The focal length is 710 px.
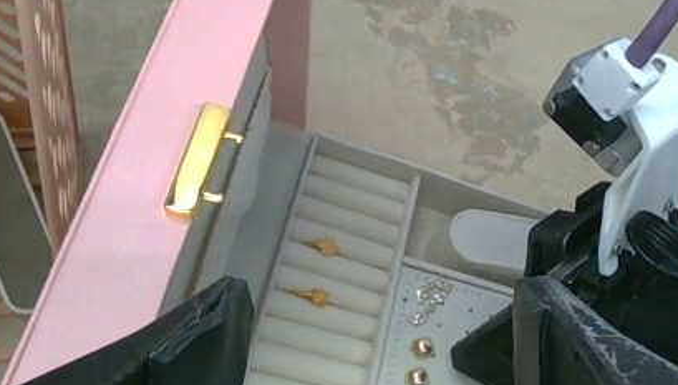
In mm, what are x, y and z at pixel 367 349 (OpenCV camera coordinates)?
(15, 79, 365)

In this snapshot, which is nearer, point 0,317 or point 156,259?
point 156,259

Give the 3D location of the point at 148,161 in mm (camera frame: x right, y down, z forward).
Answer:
(-47, -8, 187)

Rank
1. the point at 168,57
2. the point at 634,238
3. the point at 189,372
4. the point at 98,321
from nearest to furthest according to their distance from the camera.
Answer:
the point at 189,372, the point at 98,321, the point at 168,57, the point at 634,238

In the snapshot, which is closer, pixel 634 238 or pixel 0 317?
pixel 634 238

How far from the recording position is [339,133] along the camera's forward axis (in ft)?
1.600

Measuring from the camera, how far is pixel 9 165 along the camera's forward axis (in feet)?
1.231

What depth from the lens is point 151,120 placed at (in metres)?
0.192

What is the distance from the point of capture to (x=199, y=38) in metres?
0.204

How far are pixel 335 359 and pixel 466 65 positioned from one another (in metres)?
0.272

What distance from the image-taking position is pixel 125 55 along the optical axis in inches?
18.51

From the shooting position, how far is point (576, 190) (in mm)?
521

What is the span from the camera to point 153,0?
0.490m

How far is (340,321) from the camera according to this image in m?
0.368

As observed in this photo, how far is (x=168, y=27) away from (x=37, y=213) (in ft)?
0.680

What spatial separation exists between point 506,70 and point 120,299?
433 millimetres

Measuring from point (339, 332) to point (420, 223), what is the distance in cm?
7.8

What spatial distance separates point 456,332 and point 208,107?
0.225 meters

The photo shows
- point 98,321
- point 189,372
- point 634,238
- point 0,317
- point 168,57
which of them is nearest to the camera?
point 189,372

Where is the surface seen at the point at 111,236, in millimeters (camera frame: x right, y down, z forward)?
(-53, 10, 179)

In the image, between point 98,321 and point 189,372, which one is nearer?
point 189,372

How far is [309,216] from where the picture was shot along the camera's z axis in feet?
1.265
